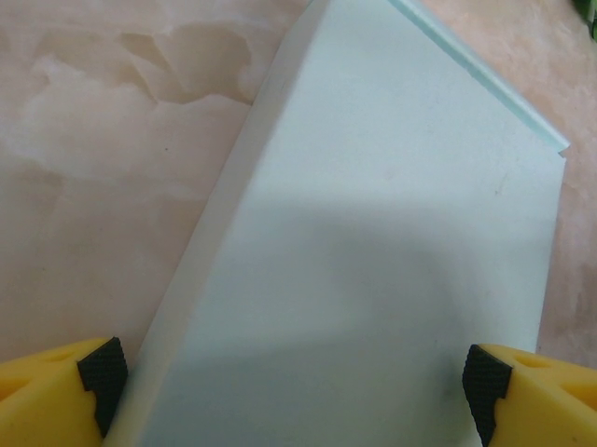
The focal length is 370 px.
Prompt: how far away is the point at (309, 338) from the camera in this shot
Measure in centimetres.
Response: around 8 centimeters

Prompt: Please compute the straight-line distance between the point at (239, 406) and the pale blue-green paper box at (373, 262). Measure in centimetres.
Response: around 4 centimeters

Prompt: What depth would a depth sensor at the camera report for the pale blue-green paper box at (373, 262), in centimetres?
Response: around 9 centimeters

Prompt: Give me the depth of the point at (269, 431). Measure in centimetres.
Response: around 7 centimeters

Prompt: From where this photo was taken, how far away is the point at (295, 313), in centimetres?
Response: around 8 centimeters

Prompt: how far is the point at (567, 366) from the point at (423, 273) in real life
Measure in centimetres.
Response: around 3 centimeters

Prompt: Can you tell how far the point at (332, 327) is from the camera, in centimetres?
Response: around 8 centimeters

